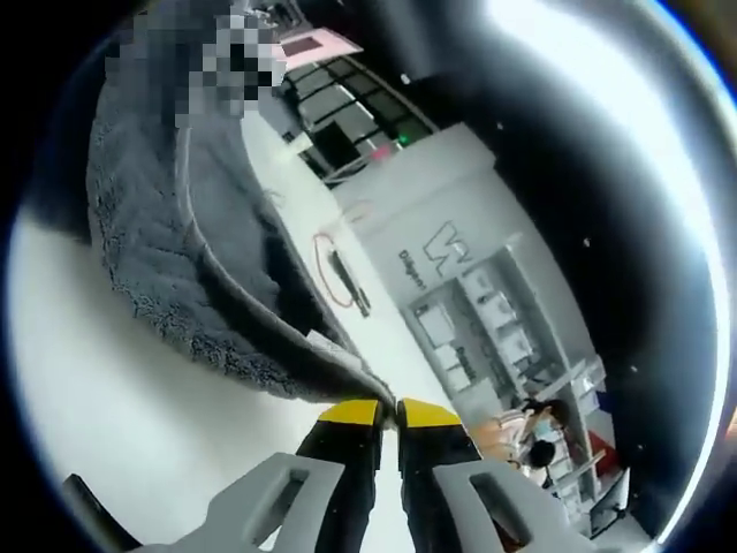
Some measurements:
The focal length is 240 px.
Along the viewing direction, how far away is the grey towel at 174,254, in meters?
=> 0.13 metres
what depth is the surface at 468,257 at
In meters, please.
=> 2.41 metres
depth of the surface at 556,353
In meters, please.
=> 1.91 metres
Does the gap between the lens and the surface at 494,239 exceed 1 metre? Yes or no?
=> yes
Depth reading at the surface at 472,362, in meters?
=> 2.38 metres
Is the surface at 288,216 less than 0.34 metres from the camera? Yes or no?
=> no
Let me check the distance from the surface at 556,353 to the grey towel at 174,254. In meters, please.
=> 2.68 metres
